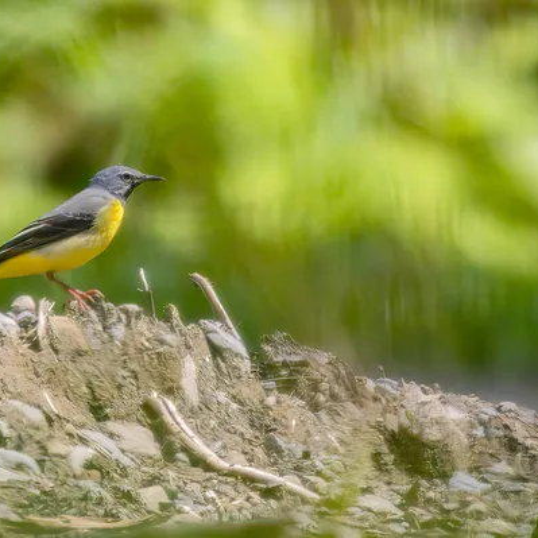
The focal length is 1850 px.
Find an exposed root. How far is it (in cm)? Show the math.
Pixel: (211, 455)
Edge pixels: (146, 403), (317, 500)
Size in pixels = sqrt((317 - 146)^2 + (500 - 403)^2) = 197 px
True size: about 11.3 cm
Distance from the camera = focal length * true size / size in pixels = 1850 * 11.3 / 197 = 106.1 cm
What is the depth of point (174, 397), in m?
1.108
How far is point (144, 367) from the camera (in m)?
1.102
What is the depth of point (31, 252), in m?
1.444
